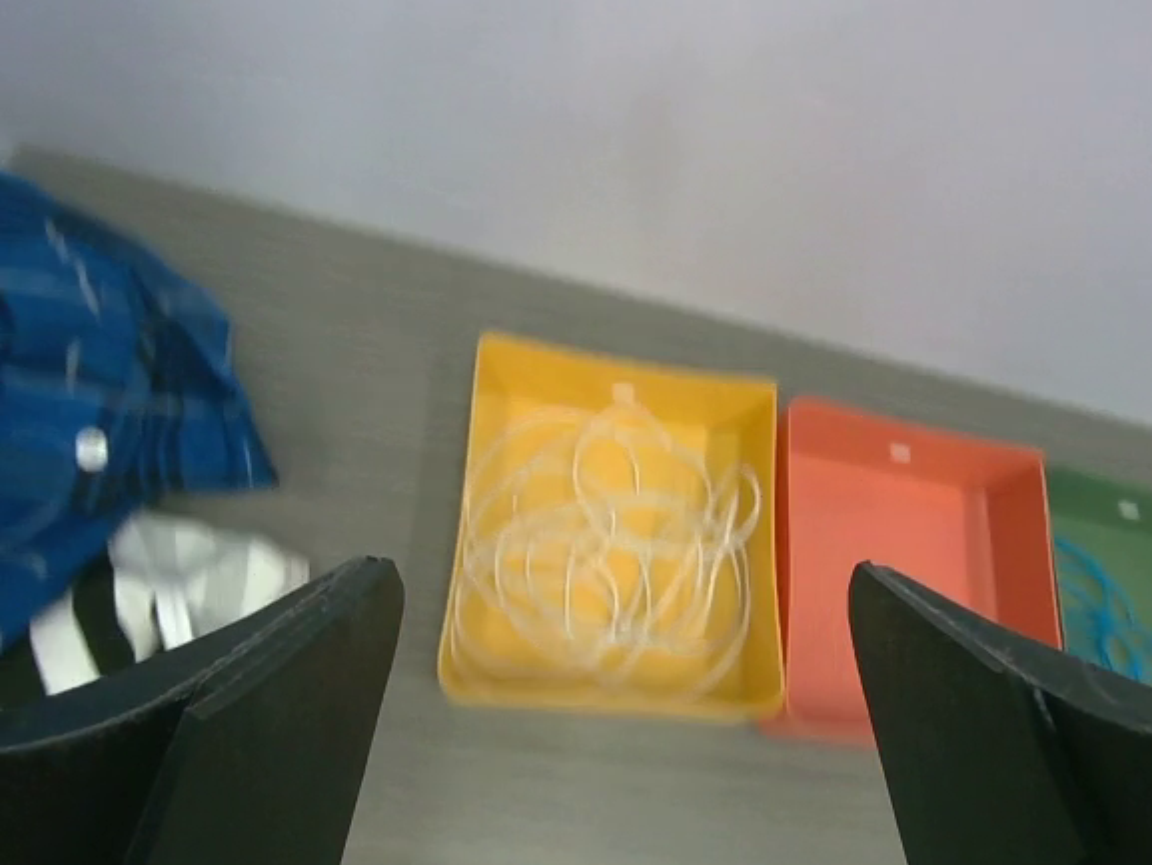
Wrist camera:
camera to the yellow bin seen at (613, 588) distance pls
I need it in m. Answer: 0.468 m
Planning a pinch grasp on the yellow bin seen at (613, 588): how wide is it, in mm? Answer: 183 mm
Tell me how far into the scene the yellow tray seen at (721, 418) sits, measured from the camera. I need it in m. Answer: 0.512 m
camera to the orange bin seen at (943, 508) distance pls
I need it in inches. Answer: 22.0 in
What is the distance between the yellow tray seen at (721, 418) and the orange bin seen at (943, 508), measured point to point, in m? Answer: 0.180 m
